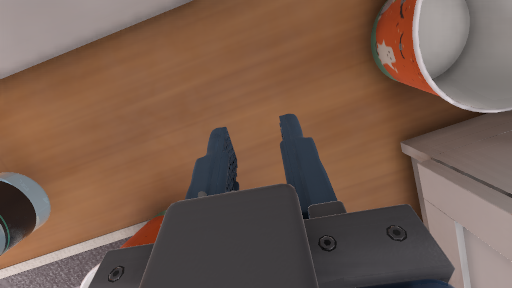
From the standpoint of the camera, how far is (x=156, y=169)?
15.65 inches

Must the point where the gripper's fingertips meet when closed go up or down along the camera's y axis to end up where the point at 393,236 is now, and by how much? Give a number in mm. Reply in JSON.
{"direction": "down", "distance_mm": 27}

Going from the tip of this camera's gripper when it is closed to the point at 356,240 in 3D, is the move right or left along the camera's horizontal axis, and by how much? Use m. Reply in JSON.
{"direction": "right", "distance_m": 0.026}

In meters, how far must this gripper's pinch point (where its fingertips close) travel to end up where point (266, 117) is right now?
0.221

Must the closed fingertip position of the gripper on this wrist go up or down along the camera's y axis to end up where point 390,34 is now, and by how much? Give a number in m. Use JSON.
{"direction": "up", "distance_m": 0.122}

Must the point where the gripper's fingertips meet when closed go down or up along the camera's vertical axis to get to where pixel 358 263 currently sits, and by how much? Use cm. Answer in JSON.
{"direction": "down", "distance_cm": 3.2}

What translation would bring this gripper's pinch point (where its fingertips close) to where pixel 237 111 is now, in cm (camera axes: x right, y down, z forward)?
(-2.9, -4.7, 21.4)

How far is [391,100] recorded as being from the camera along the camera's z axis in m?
0.371

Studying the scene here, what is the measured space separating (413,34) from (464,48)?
197mm

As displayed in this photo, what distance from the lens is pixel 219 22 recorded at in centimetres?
33.8

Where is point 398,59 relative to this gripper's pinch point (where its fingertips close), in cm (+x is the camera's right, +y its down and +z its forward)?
(16.0, -9.2, 11.6)

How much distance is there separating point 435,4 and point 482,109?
0.180 metres

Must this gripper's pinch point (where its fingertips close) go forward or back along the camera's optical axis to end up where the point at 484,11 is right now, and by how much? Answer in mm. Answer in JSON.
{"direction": "forward", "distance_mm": 155}

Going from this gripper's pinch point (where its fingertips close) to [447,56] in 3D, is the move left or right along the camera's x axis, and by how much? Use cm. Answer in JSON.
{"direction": "right", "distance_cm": 27.3}

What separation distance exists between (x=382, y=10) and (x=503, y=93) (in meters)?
0.168

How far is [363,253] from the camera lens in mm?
60

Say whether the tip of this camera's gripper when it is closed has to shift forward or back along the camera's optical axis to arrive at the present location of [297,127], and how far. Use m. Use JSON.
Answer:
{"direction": "back", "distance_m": 0.025}

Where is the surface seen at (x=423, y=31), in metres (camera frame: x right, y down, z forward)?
(0.233, -0.156, 0.337)

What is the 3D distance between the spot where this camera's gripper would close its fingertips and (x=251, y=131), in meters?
0.224

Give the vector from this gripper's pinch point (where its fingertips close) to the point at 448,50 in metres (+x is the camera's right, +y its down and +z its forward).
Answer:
(0.272, -0.129, 0.186)
